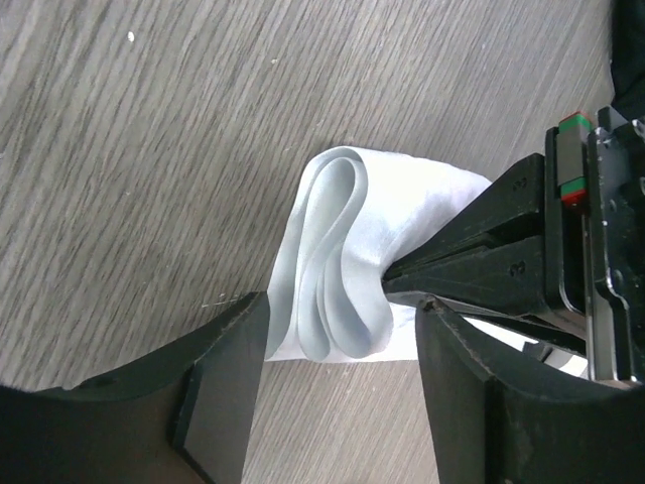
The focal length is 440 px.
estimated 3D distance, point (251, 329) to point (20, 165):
7 centimeters
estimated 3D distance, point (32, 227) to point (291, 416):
12 centimeters
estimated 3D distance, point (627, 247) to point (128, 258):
13 centimeters
